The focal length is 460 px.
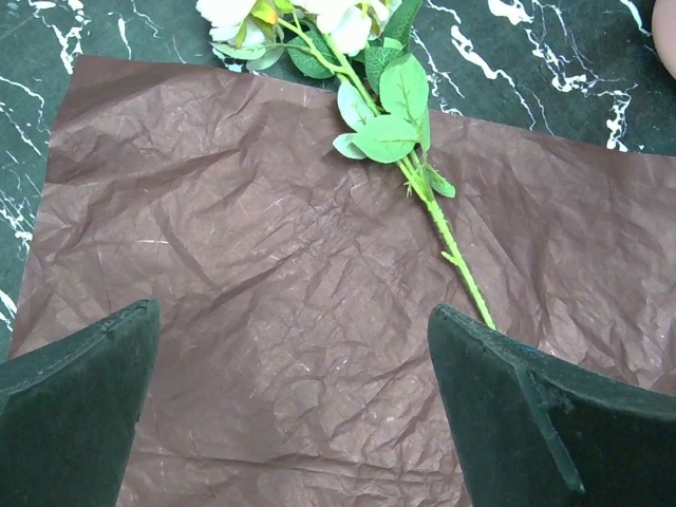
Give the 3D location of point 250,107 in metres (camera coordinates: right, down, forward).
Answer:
(-0.063, -0.105, 0.324)

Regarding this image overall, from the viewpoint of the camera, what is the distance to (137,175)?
302mm

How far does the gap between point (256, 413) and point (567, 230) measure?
0.274 meters

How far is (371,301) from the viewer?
1.091 ft

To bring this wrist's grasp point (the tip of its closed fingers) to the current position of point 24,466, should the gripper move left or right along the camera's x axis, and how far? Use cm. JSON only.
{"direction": "left", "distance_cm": 3.8}

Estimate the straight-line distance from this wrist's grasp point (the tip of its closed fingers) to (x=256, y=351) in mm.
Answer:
175

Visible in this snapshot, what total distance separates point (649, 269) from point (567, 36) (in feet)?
0.655

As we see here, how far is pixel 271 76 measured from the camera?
0.331 metres

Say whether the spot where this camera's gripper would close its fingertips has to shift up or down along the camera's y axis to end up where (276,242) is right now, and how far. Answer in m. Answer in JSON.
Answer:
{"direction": "up", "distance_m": 0.027}

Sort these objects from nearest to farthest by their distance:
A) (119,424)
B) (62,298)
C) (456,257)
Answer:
(119,424)
(62,298)
(456,257)

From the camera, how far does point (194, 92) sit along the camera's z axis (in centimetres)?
31.4

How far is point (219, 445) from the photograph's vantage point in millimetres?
300

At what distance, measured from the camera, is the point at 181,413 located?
29.7 cm

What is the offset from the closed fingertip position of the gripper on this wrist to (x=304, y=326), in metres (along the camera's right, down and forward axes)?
(-0.009, 0.033, 0.172)

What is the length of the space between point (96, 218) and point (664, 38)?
0.460 metres

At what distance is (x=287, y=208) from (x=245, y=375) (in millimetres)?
120

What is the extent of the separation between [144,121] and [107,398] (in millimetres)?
248

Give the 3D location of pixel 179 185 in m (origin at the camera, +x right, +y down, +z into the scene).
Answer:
(-0.110, -0.047, 0.309)

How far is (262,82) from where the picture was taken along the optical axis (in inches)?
12.84

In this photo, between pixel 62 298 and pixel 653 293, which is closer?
pixel 62 298

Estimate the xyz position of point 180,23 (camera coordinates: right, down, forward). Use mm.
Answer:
(-114, -166, 320)

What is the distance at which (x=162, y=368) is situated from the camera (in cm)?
29.7

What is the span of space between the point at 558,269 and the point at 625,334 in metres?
0.071

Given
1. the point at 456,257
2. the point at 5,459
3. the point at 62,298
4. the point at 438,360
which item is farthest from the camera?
the point at 456,257

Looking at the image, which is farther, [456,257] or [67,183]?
[456,257]

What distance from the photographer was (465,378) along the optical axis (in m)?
0.120
